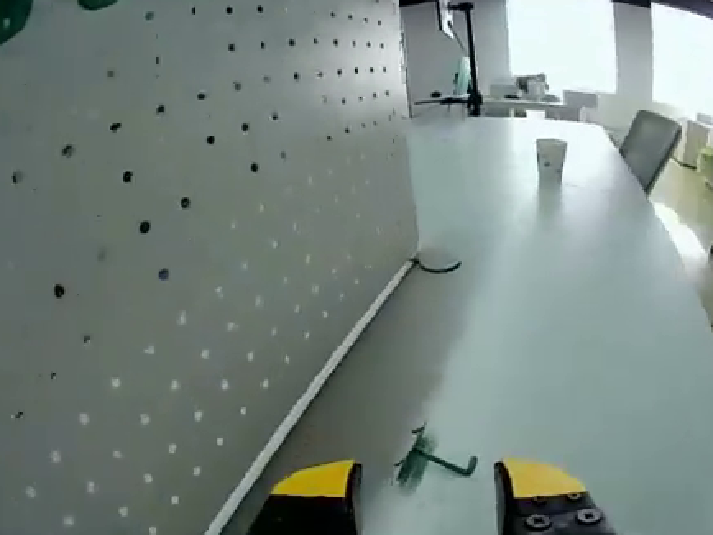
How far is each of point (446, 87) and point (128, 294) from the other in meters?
5.225

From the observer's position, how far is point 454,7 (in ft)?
5.092

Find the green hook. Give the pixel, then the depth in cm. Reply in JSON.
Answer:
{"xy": [424, 455], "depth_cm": 19.2}

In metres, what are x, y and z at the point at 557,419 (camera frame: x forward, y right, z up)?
(0.194, 0.136, -0.105)

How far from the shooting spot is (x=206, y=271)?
0.177m

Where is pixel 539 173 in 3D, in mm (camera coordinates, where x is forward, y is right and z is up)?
(637, 372, 208)

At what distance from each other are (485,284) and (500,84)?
147.75 inches

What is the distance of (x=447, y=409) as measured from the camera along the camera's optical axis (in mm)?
229

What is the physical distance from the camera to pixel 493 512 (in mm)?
153

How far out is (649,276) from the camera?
0.977 feet

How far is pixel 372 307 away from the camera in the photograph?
13.53 inches

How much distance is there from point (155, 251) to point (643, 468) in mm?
309

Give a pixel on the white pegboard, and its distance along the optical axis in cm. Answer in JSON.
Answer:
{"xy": [171, 227], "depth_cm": 15.5}

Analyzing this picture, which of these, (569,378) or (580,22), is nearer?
(569,378)

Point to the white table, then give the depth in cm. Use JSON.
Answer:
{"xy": [582, 310], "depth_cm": 28.0}

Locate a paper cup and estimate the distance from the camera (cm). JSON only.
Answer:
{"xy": [551, 161], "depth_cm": 60.7}

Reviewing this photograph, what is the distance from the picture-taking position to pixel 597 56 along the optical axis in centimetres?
344.5

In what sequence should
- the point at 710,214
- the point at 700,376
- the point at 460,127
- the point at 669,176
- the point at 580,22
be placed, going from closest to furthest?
the point at 700,376, the point at 460,127, the point at 710,214, the point at 669,176, the point at 580,22

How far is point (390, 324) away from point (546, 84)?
3996 millimetres

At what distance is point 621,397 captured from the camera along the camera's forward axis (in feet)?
0.618

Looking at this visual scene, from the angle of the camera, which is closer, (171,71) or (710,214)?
(171,71)
